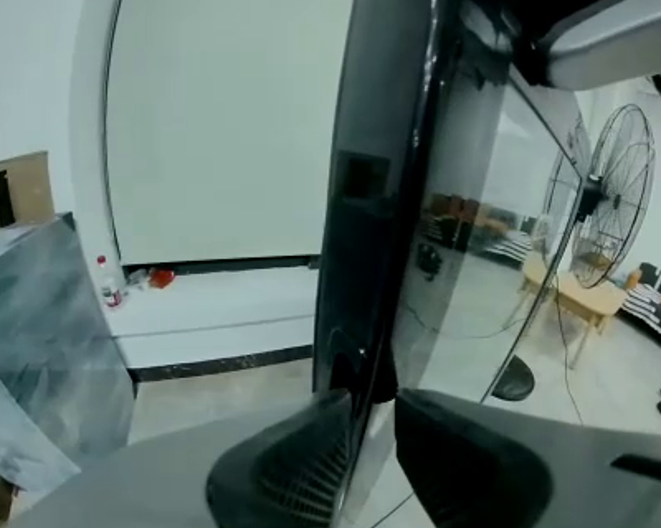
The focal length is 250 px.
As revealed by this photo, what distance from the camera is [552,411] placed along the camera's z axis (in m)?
0.951

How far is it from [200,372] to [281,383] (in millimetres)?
397

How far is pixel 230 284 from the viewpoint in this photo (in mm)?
1150

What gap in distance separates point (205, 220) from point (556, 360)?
2286 millimetres

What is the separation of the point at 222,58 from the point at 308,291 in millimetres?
1037

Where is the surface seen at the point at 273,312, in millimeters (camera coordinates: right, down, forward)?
(-254, 215, 1100)

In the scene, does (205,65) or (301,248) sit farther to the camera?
(301,248)

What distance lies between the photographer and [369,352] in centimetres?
9.4

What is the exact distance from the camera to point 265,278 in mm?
1218

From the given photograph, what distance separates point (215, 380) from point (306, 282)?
656mm

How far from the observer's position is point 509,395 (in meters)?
1.040

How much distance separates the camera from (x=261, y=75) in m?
0.850

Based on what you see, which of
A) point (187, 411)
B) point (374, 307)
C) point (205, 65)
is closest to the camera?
point (374, 307)

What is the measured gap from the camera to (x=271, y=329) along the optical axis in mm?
1136

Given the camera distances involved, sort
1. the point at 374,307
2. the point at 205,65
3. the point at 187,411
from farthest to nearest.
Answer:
the point at 187,411
the point at 205,65
the point at 374,307

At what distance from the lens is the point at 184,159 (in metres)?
0.910

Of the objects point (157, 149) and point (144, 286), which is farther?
point (144, 286)

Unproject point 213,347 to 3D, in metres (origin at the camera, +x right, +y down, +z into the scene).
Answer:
(-0.534, 0.374, 1.080)

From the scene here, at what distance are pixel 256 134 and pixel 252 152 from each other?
0.076 m

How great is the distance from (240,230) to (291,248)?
0.827ft

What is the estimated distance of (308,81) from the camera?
90.5cm

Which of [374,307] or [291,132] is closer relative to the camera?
[374,307]

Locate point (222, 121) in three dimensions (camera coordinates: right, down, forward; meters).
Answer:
(-0.439, -0.557, 0.891)
